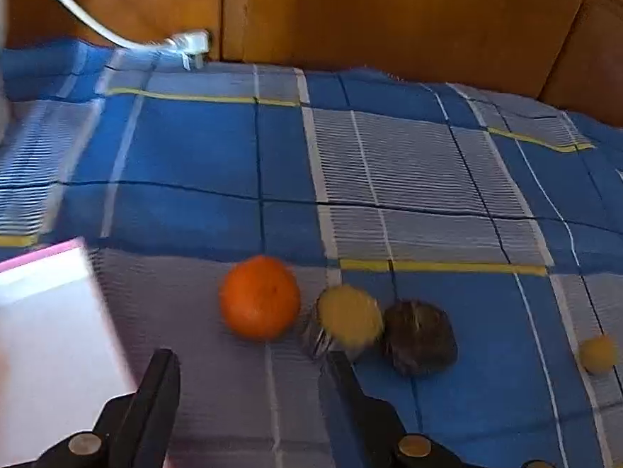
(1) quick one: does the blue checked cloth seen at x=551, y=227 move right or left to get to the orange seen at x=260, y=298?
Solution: left
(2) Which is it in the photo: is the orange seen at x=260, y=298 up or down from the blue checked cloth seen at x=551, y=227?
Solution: down
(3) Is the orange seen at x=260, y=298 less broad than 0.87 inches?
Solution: no
